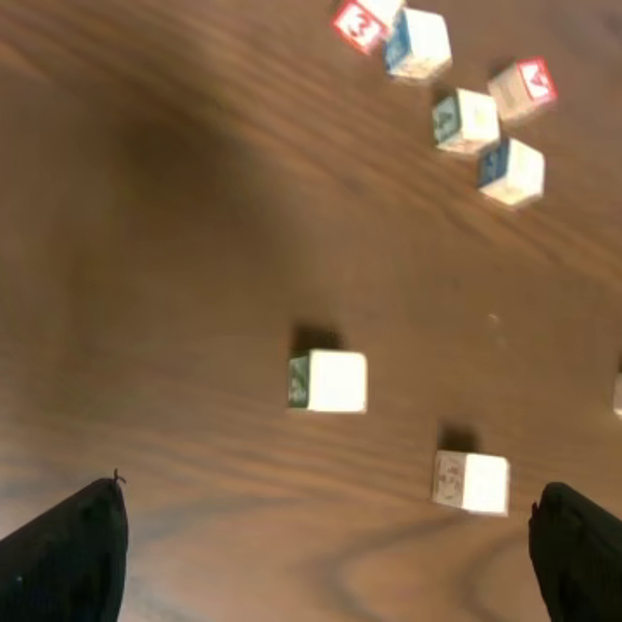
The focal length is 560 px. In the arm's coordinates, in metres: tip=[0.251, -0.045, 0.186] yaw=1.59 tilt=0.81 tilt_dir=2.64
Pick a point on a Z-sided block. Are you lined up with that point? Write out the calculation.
Z-sided block: pixel (329, 370)
Spot straight below the gripper: (136, 462)
Error right in the picture ≈ 0.084 m
Error up in the picture ≈ 0.045 m
Picture right, in the arm's axes = (cos(yaw), sin(yaw)) = (cos(1.59), sin(1.59)) = (-0.019, 1.000)
Picture up, in the arm's axes = (-sin(yaw), cos(yaw)) = (-1.000, -0.019)
Move = error right × picture right + error up × picture up = 0.084 × (-0.019, 1.000) + 0.045 × (-1.000, -0.019) = (-0.047, 0.083) m
New position = tip + move = (0.251, -0.045) + (-0.047, 0.083) = (0.204, 0.038) m
Length of the move = √((-0.047)² + 0.083²) = 0.095 m
Lined up (within 0.02 m)? 0.095 ≥ 0.02, so no
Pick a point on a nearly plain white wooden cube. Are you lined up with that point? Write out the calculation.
Nearly plain white wooden cube: pixel (512, 163)
Spot straight below the gripper: (136, 462)
Error right in the picture ≈ 0.214 m
Error up in the picture ≈ 0.190 m
Picture right, in the arm's axes = (cos(yaw), sin(yaw)) = (cos(1.59), sin(1.59)) = (-0.019, 1.000)
Picture up, in the arm's axes = (-sin(yaw), cos(yaw)) = (-1.000, -0.019)
Move = error right × picture right + error up × picture up = 0.214 × (-0.019, 1.000) + 0.190 × (-1.000, -0.019) = (-0.194, 0.210) m
New position = tip + move = (0.251, -0.045) + (-0.194, 0.210) = (0.057, 0.165) m
Length of the move = √((-0.194)² + 0.210²) = 0.286 m
Lined up (within 0.02 m)? 0.286 ≥ 0.02, so no
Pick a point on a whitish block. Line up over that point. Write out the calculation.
Whitish block: pixel (470, 474)
Spot straight below the gripper: (136, 462)
Error right in the picture ≈ 0.173 m
Error up in the picture ≈ -0.006 m
Picture right, in the arm's axes = (cos(yaw), sin(yaw)) = (cos(1.59), sin(1.59)) = (-0.019, 1.000)
Picture up, in the arm's axes = (-sin(yaw), cos(yaw)) = (-1.000, -0.019)
Move = error right × picture right + error up × picture up = 0.173 × (-0.019, 1.000) + (-0.006) × (-1.000, -0.019) = (0.003, 0.173) m
New position = tip + move = (0.251, -0.045) + (0.003, 0.173) = (0.254, 0.128) m
Length of the move = √(0.003² + 0.173²) = 0.173 m
Lined up before moving (within 0.02 m)? 0.173 ≥ 0.02, so no
